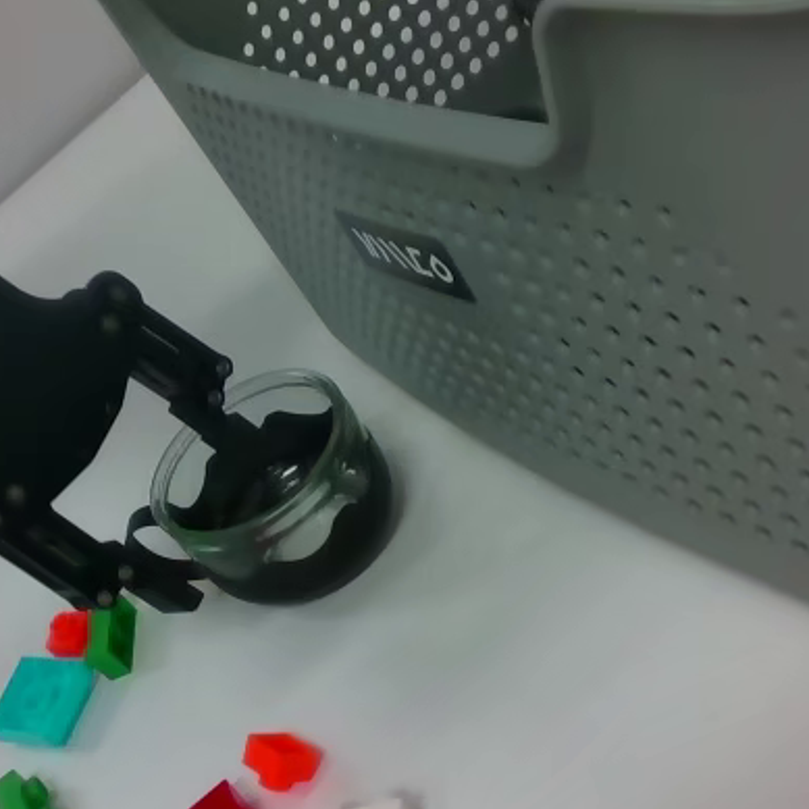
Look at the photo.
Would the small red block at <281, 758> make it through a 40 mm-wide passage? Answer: Yep
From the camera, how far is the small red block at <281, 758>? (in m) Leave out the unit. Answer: 0.363
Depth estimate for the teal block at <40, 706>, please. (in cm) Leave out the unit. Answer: 44.2
